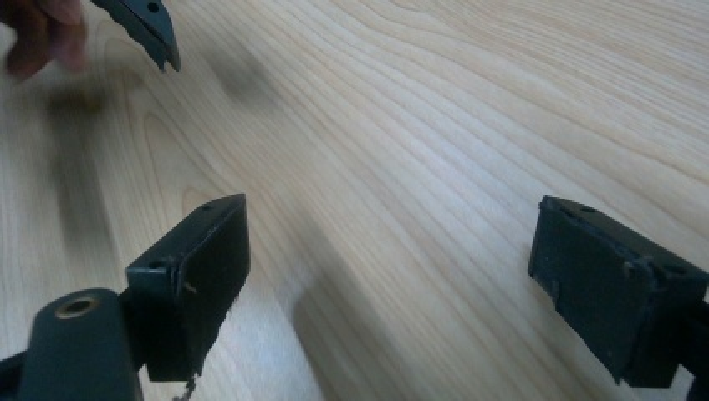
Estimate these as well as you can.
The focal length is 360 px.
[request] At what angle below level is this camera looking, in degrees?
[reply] 58
